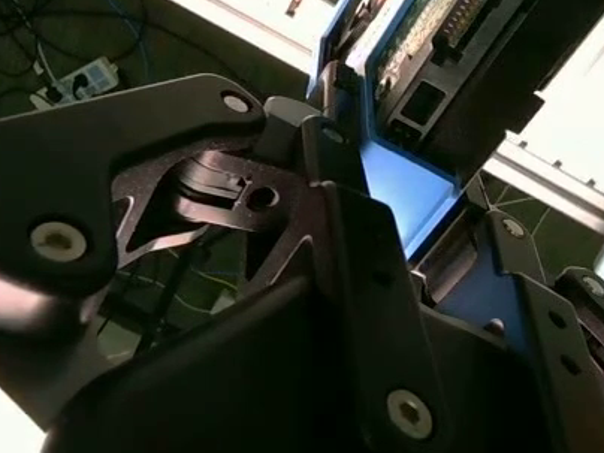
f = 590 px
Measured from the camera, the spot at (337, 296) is 3.2 inches away.
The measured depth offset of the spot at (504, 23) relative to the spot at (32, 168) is 1.4 inches.
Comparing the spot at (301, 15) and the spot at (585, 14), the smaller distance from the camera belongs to the spot at (585, 14).
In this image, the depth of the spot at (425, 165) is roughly 5.1 inches.
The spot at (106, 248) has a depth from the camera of 2.9 inches.
